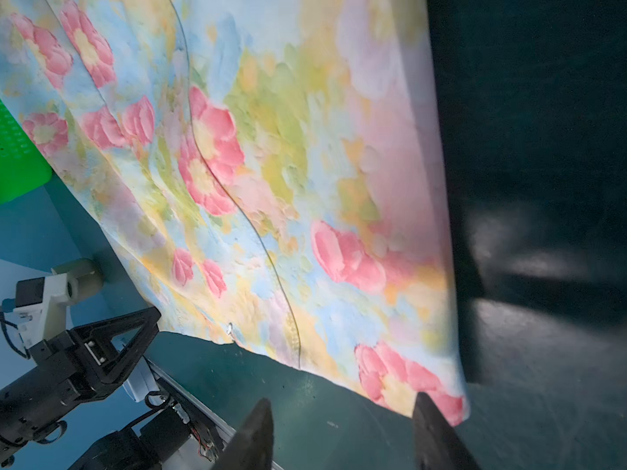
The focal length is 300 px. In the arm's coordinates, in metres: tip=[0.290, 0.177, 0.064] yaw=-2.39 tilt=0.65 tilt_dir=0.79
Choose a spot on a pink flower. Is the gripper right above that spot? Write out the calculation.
Pink flower: at (93, 46)
Going straight down, the gripper lands at: (386, 342)
Offset right in the picture ~ -0.215 m
Offset up in the picture ~ 0.102 m
Picture right, in the arm's axes = (cos(yaw), sin(yaw)) = (cos(-2.39), sin(-2.39)) = (-0.731, -0.683)
Picture up, in the arm's axes = (-sin(yaw), cos(yaw)) = (0.683, -0.731)
Move = offset right * picture right + offset up * picture up = -0.215 * (-0.731, -0.683) + 0.102 * (0.683, -0.731) = (0.227, 0.072) m
New position = tip + move = (0.290, 0.177) + (0.227, 0.072) = (0.517, 0.249) m
Distance to move = sqrt(0.227**2 + 0.072**2) = 0.238 m
Lined up (within 0.02 m)? 0.238 >= 0.02, so no
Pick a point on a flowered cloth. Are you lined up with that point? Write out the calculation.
Flowered cloth: at (233, 127)
Going straight down, the gripper lands at: (386, 342)
Offset right in the picture ~ -0.078 m
Offset up in the picture ~ 0.070 m
Picture right, in the arm's axes = (cos(yaw), sin(yaw)) = (cos(-2.39), sin(-2.39)) = (-0.731, -0.683)
Picture up, in the arm's axes = (-sin(yaw), cos(yaw)) = (0.683, -0.731)
Move = offset right * picture right + offset up * picture up = -0.078 * (-0.731, -0.683) + 0.070 * (0.683, -0.731) = (0.105, 0.002) m
New position = tip + move = (0.290, 0.177) + (0.105, 0.002) = (0.395, 0.179) m
Distance to move = sqrt(0.105**2 + 0.002**2) = 0.105 m
Lined up (within 0.02 m)? 0.105 >= 0.02, so no
